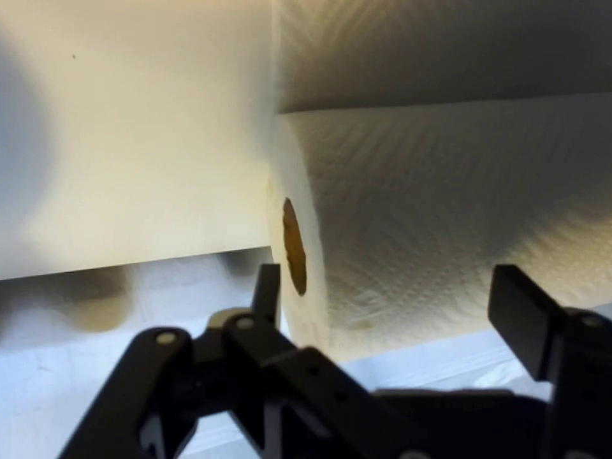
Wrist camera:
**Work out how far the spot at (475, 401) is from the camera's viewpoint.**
Approximately 9.4 cm.

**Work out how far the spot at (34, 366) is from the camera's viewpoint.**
Approximately 24.5 cm.

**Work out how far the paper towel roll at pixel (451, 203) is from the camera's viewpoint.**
Approximately 18.7 cm.

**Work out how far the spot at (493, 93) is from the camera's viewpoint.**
Approximately 25.0 cm.

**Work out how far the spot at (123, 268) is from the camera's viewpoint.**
Approximately 27.5 cm.

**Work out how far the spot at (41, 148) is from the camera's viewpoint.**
Approximately 19.1 cm.

